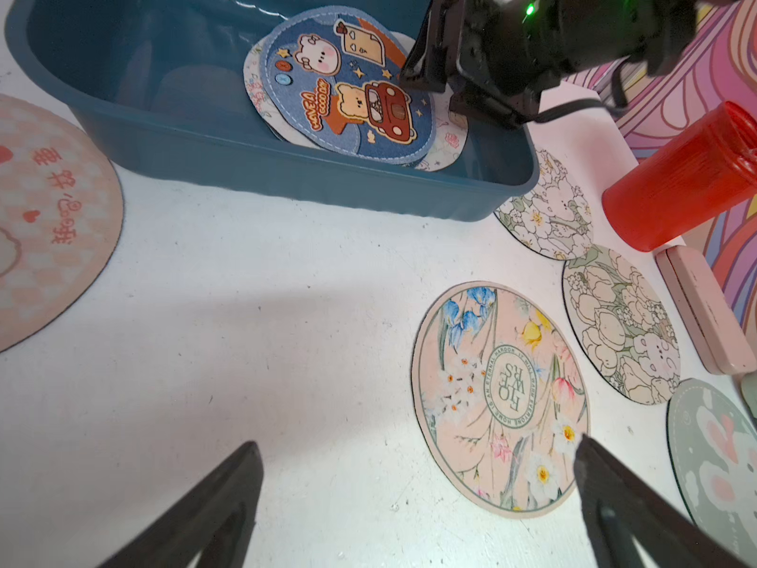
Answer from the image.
Operator: For the fingers to point straight at the blue bear-and-cake coaster at pixel <332, 57>, how much horizontal and vertical travel is needed?
Robot: 79 millimetres left, 128 millimetres up
Operator: Depth reading at the blue bear-and-cake coaster at pixel <332, 57>?
Robot: About 310 millimetres
Operator: Checking alignment with the pink floral coaster at pixel <499, 393>: does the arm go left or right?
Robot: Right
Operator: What is the projected distance from the fingertips to the pink floral coaster at pixel <499, 393> along the approach direction?
Robot: About 134 millimetres
